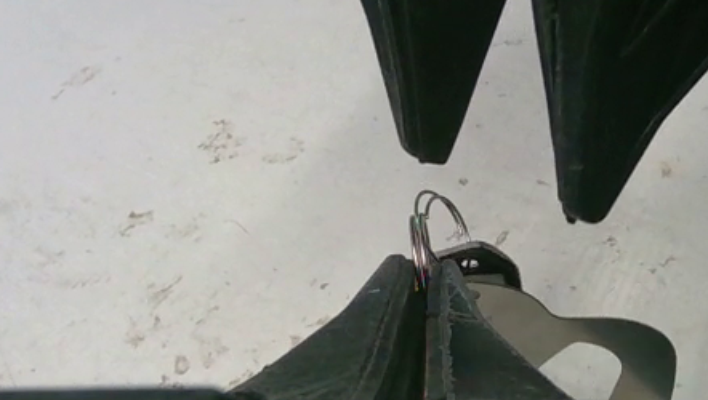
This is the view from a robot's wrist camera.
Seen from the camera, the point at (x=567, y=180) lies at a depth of 5.6in.
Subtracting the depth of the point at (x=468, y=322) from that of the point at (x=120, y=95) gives 15.5in.
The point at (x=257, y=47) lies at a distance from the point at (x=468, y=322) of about 16.8in.
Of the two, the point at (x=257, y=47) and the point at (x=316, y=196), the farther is the point at (x=257, y=47).
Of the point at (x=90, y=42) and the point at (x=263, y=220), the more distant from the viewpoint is the point at (x=90, y=42).
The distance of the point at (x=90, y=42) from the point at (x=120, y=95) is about 3.1in.
